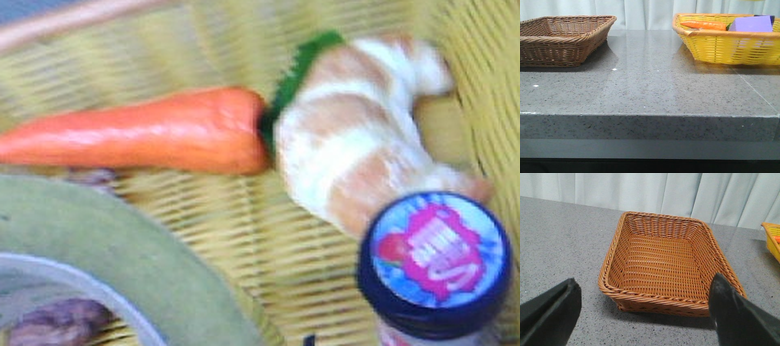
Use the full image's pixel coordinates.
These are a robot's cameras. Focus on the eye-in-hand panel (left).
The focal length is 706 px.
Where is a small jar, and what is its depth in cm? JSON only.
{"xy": [434, 276], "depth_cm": 21.8}
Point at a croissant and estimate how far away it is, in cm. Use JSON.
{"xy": [359, 138], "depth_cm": 27.4}
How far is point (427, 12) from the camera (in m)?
0.328
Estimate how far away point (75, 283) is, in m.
0.105
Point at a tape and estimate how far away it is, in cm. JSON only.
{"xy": [45, 245], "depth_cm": 10.5}
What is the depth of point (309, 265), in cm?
32.0
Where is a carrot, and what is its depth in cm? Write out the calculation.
Location: (131, 134)
Opposite edges: (11, 130), (260, 130)
Size in the image = 260 - 11 = 249 px
Physical size ≈ 12.2 cm
Distance = focal length × physical size / size in the image = 706 × 12.2 / 249 = 34.6 cm
